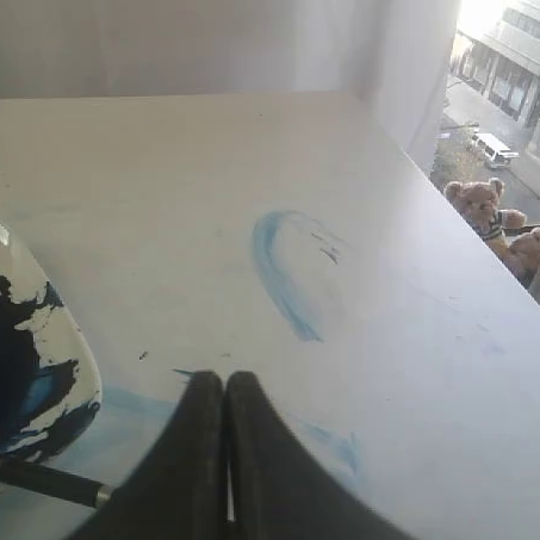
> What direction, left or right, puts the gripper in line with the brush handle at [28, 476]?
left
